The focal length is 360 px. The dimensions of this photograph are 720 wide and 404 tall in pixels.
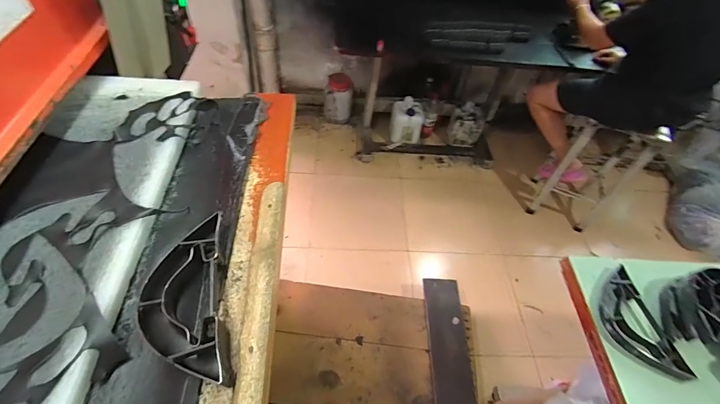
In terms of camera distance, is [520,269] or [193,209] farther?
[520,269]

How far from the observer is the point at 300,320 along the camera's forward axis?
4.839 ft

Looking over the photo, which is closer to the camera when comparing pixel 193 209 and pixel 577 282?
pixel 193 209

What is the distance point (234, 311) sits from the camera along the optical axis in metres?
0.534

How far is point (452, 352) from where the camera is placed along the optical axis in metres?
1.358

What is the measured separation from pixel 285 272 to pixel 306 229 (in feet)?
0.900

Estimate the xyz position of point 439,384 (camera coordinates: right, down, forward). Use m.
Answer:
(0.289, 0.663, 1.304)

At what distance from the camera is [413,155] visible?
224.1 centimetres

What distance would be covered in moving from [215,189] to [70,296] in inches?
10.81

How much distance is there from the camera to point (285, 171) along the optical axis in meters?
0.717

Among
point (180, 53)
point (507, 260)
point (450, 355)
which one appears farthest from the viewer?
point (507, 260)

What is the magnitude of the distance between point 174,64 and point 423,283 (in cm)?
126.0

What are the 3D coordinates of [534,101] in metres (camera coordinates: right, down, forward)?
(0.829, -0.478, 1.706)

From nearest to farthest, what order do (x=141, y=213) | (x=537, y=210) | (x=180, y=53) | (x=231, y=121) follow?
(x=141, y=213) < (x=231, y=121) < (x=180, y=53) < (x=537, y=210)

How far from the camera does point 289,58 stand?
2148 mm

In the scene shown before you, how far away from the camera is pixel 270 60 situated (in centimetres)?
206.3

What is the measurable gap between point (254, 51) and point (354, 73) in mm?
590

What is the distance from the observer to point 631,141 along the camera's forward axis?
5.698ft

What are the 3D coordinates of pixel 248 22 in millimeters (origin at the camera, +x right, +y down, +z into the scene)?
(-589, -952, 1905)

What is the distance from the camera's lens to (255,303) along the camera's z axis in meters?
0.510

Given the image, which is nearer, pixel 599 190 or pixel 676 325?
pixel 676 325

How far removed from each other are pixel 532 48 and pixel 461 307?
114.5 cm

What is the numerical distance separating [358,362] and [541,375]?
835 mm
